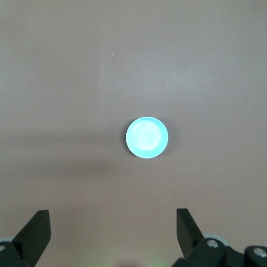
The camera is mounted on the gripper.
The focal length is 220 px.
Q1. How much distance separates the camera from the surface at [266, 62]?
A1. ~624 millimetres

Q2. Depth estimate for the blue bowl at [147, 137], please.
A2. ~637 millimetres

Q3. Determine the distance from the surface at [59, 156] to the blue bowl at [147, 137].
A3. ~273 millimetres

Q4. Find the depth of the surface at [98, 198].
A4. ~674 millimetres

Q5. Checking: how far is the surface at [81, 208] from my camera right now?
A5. ~677 millimetres

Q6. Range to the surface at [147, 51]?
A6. ~615 millimetres

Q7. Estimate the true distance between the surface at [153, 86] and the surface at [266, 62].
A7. ~333 millimetres

